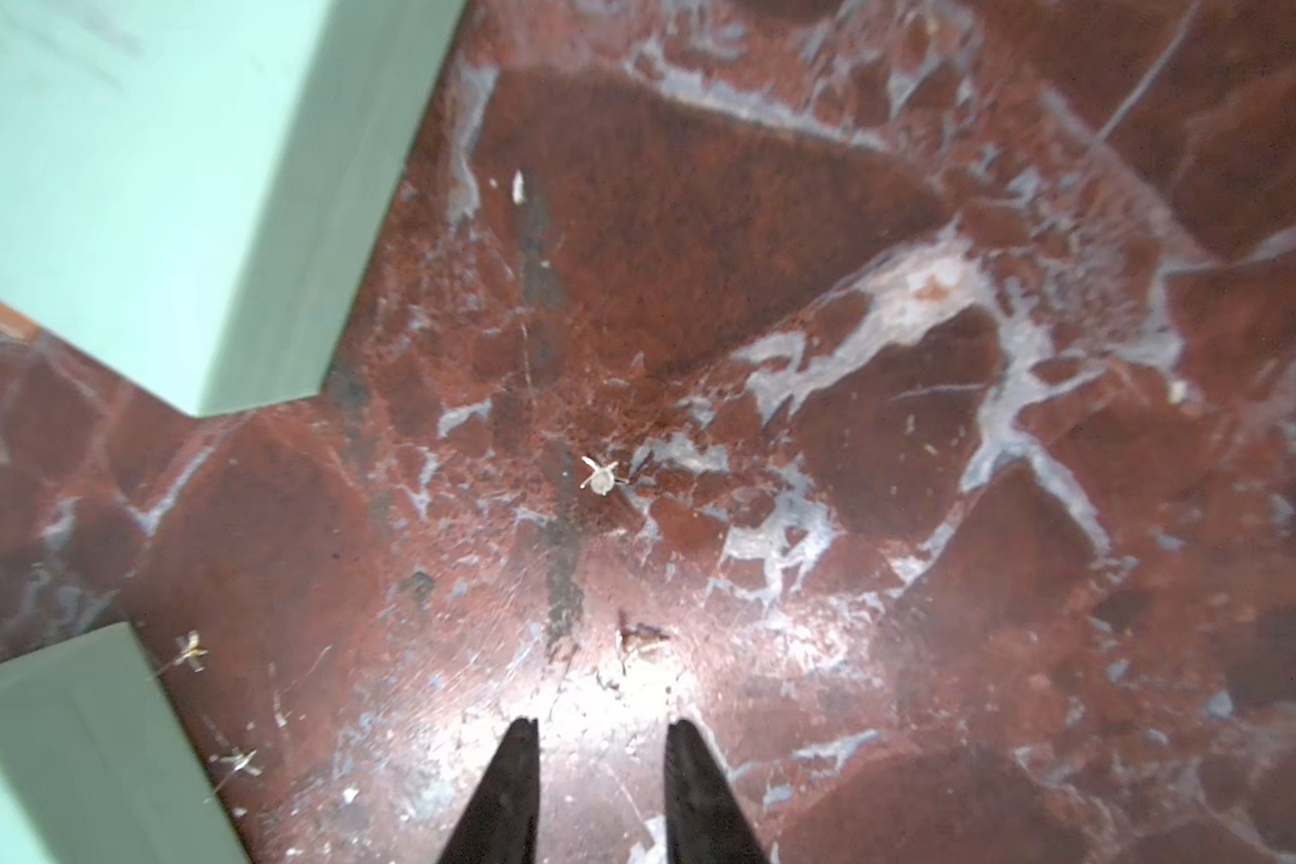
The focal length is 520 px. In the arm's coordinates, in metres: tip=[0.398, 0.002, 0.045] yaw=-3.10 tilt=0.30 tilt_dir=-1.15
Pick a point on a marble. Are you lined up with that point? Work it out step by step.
Marble: at (904, 260)
Going straight down, the gripper lands at: (618, 631)
Error right in the image ≈ 0.058 m
Error up in the image ≈ 0.083 m
Image right, in the arm's axes = (cos(yaw), sin(yaw)) = (cos(-3.10), sin(-3.10)) = (-0.999, -0.042)
Image up, in the arm's axes = (-sin(yaw), cos(yaw)) = (0.042, -0.999)
Move = error right × image right + error up × image up = 0.058 × (-0.999, -0.042) + 0.083 × (0.042, -0.999) = (-0.054, -0.085) m
Goal = tip + move = (0.398, 0.002) + (-0.054, -0.085) = (0.344, -0.083) m
Distance to move = √((-0.054)² + (-0.085)²) = 0.101 m
Lined up (within 0.02 m)? 0.101 ≥ 0.02, so no
